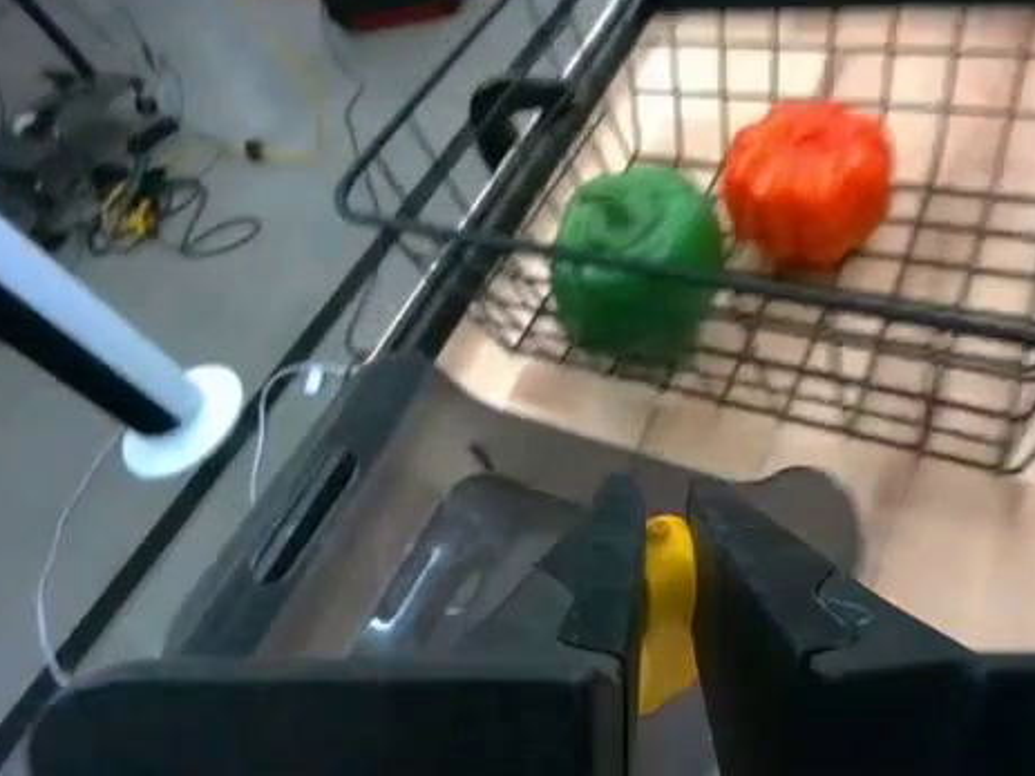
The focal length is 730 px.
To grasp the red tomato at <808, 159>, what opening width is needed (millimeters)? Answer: ~74 mm
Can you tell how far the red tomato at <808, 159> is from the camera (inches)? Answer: ~12.5 in
